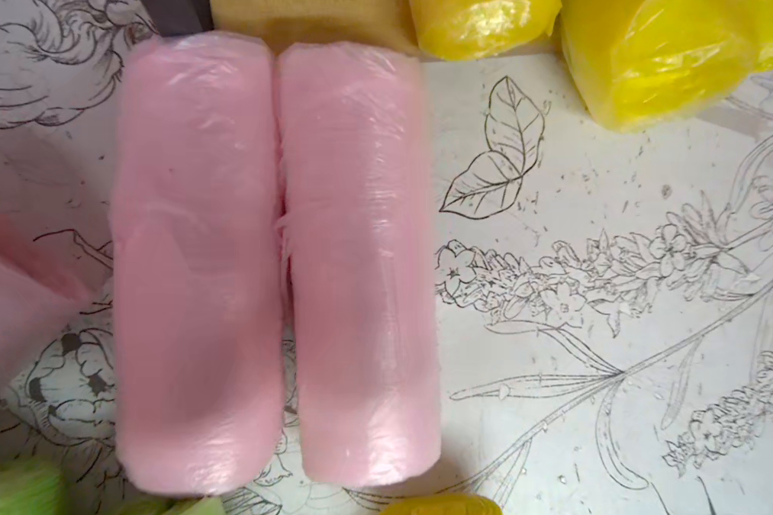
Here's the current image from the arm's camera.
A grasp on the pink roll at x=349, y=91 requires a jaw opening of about 1.9 inches.
